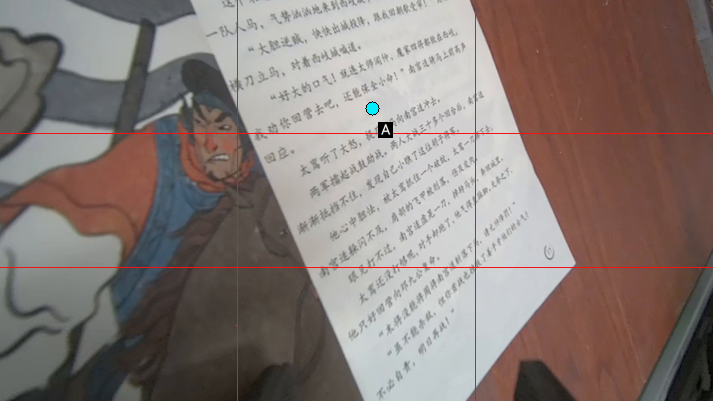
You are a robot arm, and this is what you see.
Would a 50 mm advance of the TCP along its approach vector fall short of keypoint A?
yes

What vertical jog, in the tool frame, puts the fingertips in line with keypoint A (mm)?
Seen from the wrist camera, keypoint A sits off the gripper axis vertically, at 26 mm up.

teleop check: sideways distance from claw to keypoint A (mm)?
Taken left-right from the claw, keypoint A is located 17 mm left.

